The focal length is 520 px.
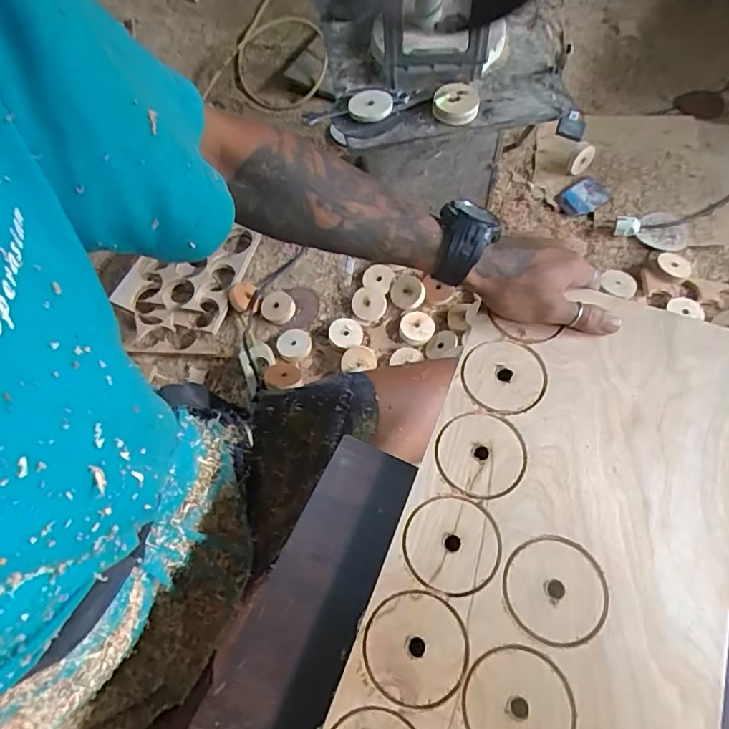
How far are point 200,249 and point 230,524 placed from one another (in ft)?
0.865

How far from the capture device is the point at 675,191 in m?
1.102

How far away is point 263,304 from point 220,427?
22.05 inches

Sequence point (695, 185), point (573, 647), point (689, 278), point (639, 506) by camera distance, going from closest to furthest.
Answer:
point (573, 647)
point (639, 506)
point (689, 278)
point (695, 185)

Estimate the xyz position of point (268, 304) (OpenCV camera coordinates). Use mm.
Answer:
(-192, -120, 1043)

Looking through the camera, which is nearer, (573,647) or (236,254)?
(573,647)

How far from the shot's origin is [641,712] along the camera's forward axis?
310mm

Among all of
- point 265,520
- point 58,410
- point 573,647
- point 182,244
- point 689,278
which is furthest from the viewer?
point 689,278

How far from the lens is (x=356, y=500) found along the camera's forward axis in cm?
39.3

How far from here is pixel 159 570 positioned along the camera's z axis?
16.02 inches

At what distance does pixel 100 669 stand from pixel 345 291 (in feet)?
2.543

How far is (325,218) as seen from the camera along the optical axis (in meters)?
0.389

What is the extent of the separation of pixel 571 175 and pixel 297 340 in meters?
0.710

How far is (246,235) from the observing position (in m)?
1.130

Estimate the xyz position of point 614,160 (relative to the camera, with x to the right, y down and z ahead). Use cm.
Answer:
(55.9, -45.6, 116.4)

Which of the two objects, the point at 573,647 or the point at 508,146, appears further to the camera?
the point at 508,146

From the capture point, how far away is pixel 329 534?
38.0cm

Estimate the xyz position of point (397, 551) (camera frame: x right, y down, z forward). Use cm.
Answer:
(2.2, 12.8, 35.8)

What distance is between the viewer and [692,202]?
3.584 ft

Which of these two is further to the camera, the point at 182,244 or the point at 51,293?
the point at 182,244

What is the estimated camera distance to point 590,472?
0.376 metres

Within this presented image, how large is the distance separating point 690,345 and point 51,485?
45.0 centimetres

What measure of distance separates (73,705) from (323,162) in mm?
440
